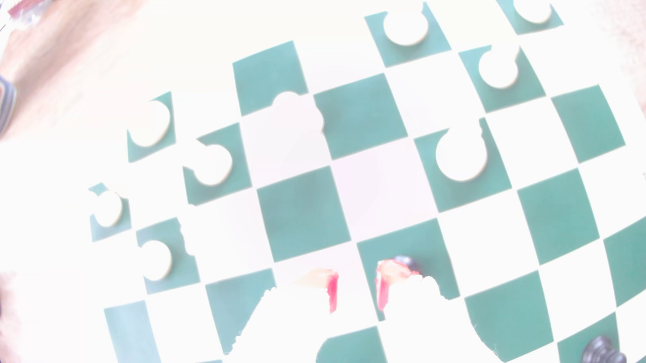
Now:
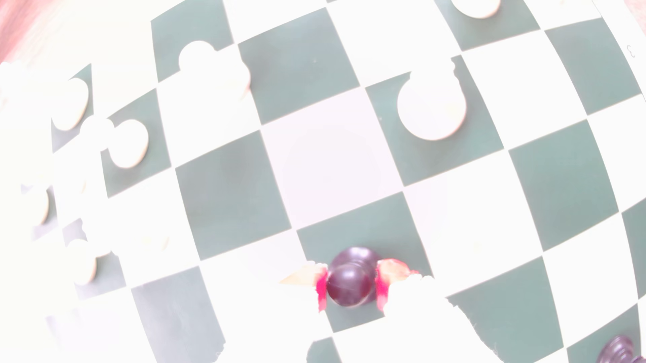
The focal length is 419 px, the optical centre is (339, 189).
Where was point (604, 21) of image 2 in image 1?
[599, 88]
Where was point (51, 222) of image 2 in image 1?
[123, 224]
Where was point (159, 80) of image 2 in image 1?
[242, 114]
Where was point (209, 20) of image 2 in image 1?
[287, 70]
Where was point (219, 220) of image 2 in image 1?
[292, 232]
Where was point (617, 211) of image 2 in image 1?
[598, 238]
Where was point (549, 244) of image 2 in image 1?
[543, 261]
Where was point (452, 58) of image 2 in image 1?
[479, 120]
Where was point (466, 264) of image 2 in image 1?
[481, 273]
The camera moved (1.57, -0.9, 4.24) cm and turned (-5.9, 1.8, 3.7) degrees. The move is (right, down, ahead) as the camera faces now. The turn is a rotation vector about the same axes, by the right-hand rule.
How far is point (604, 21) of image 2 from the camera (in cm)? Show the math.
Match in image 1: (599, 88)
Lens distortion: too large to triangulate
Estimated depth ≈ 12.3 cm
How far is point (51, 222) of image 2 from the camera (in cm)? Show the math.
Match in image 1: (123, 224)
Lens distortion: too large to triangulate
Estimated depth ≈ 14.7 cm
